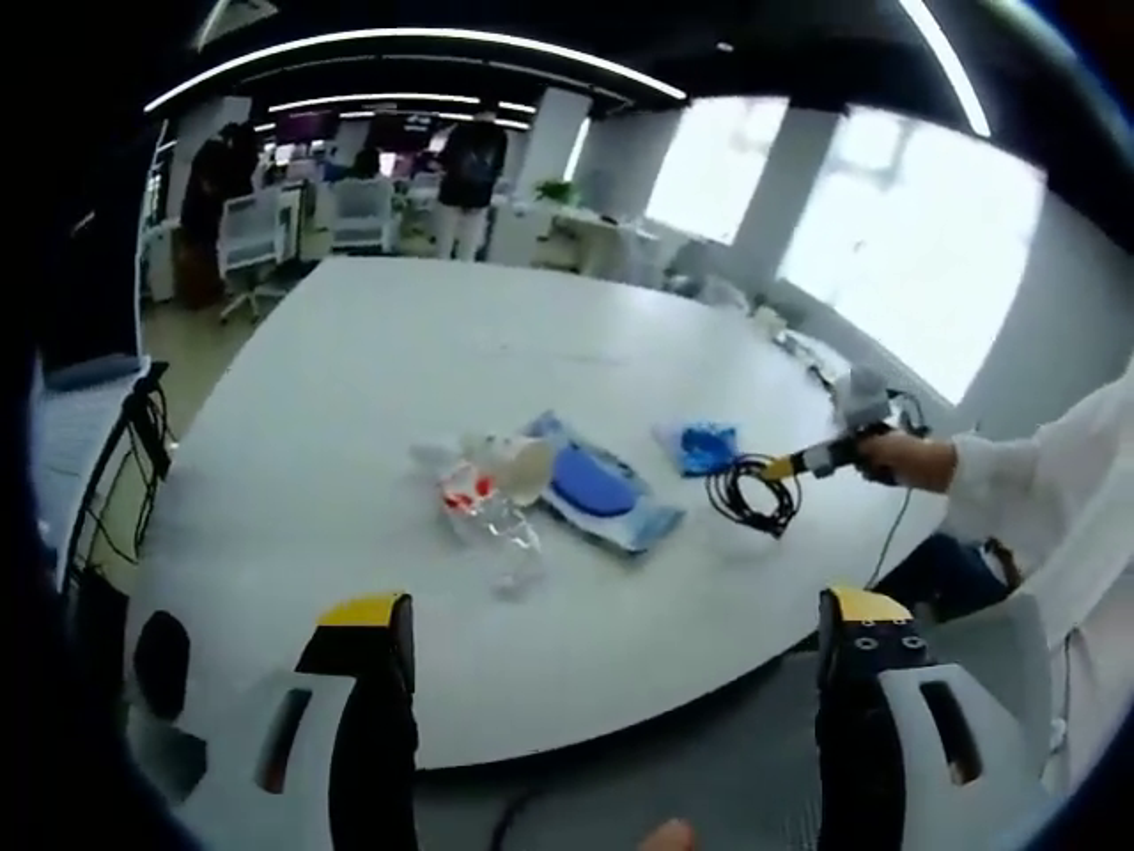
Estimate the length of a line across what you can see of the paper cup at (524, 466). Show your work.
True size ≈ 7.7 cm
Edge pixels: (490, 434), (545, 487)
Size in the image = √((545 − 490)² + (487 − 434)²) = 76 px
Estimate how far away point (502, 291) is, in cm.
86.2
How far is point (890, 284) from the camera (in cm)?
179.0
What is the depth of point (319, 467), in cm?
32.2
